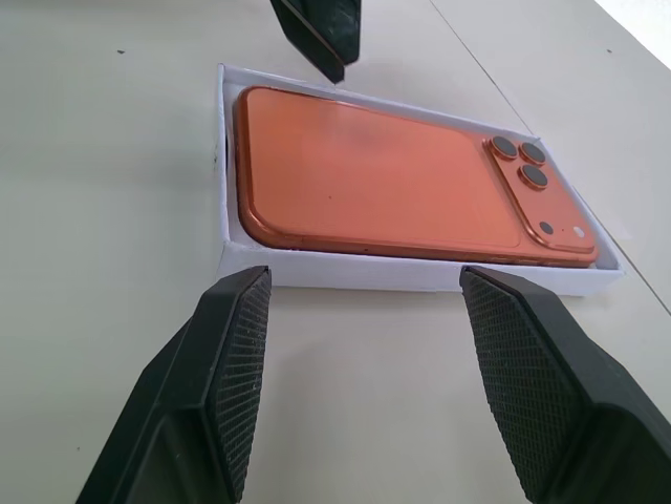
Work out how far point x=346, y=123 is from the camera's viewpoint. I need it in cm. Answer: about 18.4 cm
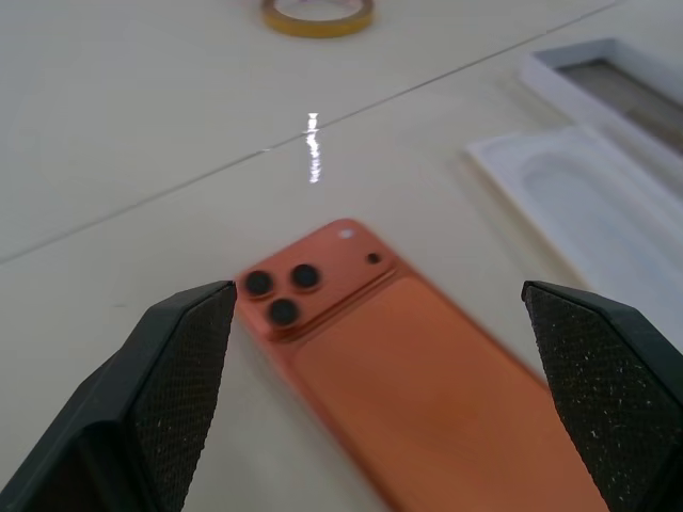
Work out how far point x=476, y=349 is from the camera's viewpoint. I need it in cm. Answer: about 16.7 cm
